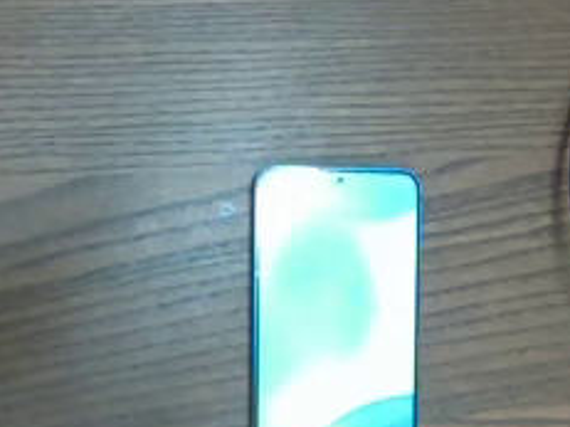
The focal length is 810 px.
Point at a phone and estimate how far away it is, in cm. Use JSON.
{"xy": [336, 215], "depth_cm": 35.5}
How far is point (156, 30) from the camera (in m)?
0.35
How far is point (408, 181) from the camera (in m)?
0.36
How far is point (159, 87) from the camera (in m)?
0.35
